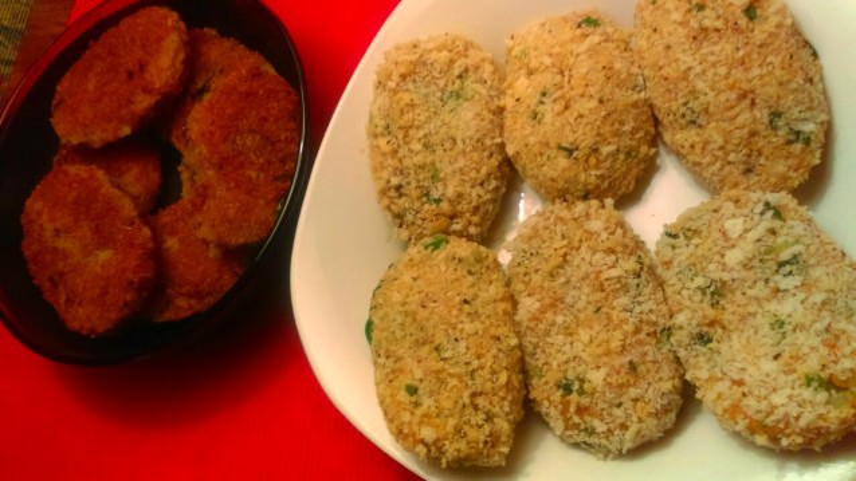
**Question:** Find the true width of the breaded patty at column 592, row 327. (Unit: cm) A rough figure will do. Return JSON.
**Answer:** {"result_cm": 5}

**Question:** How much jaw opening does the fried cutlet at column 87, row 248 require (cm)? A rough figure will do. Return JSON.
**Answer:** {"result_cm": 5}

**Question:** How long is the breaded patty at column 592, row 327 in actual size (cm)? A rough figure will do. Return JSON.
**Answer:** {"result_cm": 8}

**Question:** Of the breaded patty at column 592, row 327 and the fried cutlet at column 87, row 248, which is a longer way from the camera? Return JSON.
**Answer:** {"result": "fried cutlet"}

